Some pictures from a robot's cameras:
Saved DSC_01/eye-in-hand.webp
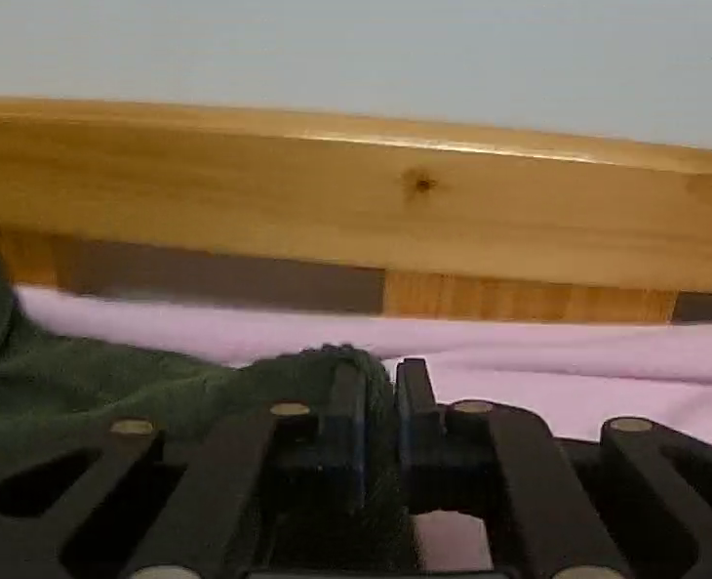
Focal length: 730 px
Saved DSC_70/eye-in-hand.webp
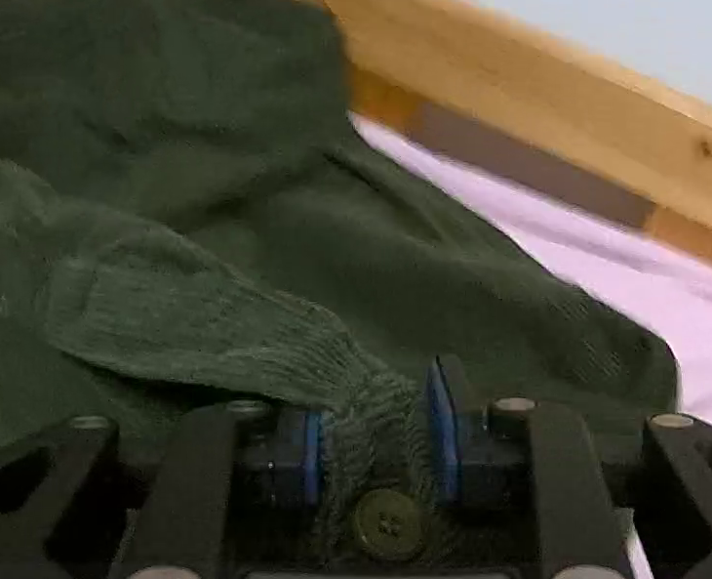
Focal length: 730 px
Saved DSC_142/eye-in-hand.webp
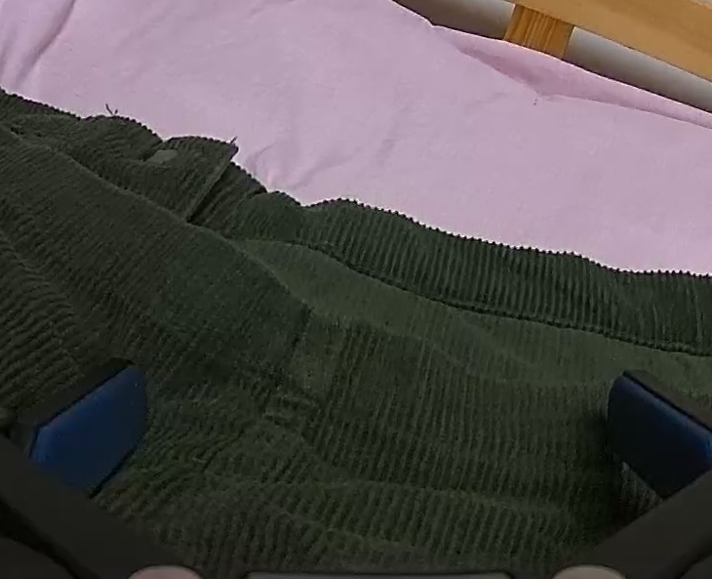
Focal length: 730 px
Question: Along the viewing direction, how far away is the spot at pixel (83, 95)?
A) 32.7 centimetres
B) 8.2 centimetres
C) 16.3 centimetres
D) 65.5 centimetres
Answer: A

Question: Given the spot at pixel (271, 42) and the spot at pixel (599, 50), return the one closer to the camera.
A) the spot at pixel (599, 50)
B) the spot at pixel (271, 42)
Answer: B

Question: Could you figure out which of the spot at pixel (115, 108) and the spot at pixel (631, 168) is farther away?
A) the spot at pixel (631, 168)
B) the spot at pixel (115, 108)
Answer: A

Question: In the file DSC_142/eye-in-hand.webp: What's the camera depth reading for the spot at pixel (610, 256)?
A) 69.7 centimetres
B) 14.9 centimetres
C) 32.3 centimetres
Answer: C

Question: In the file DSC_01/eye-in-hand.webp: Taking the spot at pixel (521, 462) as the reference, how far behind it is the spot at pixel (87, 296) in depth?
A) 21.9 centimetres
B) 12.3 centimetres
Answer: A

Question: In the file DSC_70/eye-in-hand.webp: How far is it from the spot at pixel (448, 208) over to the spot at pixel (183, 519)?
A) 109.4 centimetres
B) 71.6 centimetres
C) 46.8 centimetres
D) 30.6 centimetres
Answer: D

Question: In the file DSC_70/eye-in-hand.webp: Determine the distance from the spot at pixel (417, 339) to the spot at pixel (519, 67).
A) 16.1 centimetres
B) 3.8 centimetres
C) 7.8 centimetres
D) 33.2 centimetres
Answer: A

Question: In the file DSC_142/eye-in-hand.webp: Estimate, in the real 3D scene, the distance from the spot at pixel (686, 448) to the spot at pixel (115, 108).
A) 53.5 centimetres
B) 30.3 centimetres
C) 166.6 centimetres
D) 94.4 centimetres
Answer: B

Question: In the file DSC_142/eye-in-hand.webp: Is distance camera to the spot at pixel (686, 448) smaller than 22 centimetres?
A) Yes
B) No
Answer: A

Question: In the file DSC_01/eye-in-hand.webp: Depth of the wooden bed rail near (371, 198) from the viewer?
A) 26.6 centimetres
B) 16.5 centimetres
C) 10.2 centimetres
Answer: A

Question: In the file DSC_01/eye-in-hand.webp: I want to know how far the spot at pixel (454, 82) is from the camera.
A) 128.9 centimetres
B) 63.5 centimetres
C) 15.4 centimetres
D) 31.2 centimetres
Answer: D

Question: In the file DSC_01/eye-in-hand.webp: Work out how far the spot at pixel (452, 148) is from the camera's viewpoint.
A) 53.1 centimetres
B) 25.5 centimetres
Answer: B

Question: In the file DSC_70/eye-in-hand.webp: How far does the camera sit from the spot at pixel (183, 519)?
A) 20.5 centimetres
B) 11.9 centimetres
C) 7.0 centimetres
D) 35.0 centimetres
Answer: C

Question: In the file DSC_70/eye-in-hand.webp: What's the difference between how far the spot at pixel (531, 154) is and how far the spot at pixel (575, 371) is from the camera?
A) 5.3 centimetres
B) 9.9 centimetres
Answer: B

